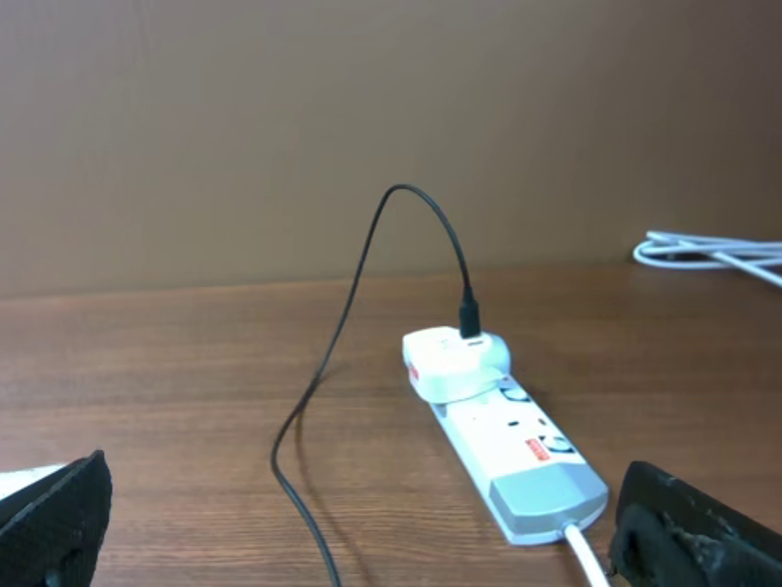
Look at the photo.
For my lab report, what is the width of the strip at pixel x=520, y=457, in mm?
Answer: 68 millimetres
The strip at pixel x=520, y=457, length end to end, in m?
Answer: 0.156 metres
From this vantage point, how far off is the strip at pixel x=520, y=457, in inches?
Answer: 12.5 inches
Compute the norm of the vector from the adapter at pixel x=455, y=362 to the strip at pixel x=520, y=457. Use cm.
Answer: 7.4 centimetres
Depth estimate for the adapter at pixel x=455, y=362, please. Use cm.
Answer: 36.0 centimetres
